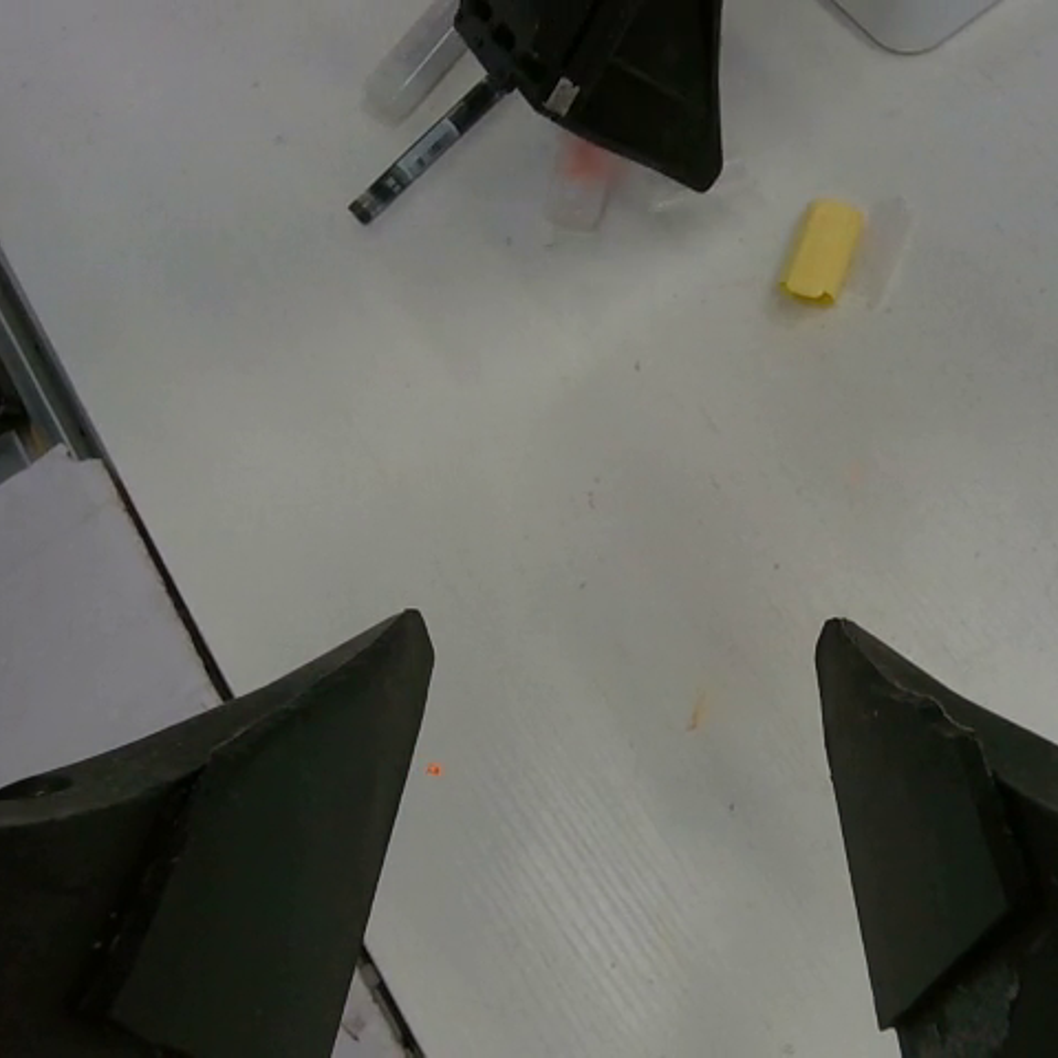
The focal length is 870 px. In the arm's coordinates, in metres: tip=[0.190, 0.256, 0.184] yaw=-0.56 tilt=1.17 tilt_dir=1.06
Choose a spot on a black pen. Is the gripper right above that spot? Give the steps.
Black pen: pixel (483, 109)
Where the gripper would land: (692, 716)
Error right in the picture ≈ -0.089 m
Error up in the picture ≈ 0.259 m
Picture right, in the arm's axes = (cos(yaw), sin(yaw)) = (cos(-0.56), sin(-0.56)) = (0.847, -0.531)
Picture up, in the arm's axes = (-sin(yaw), cos(yaw)) = (0.531, 0.847)
Move = error right × picture right + error up × picture up = -0.089 × (0.847, -0.531) + 0.259 × (0.531, 0.847) = (0.062, 0.267) m
Goal = tip + move = (0.190, 0.256) + (0.062, 0.267) = (0.252, 0.523) m
Distance to move = √(0.062² + 0.267²) = 0.274 m
Lined up (within 0.02 m)? 0.274 ≥ 0.02, so no
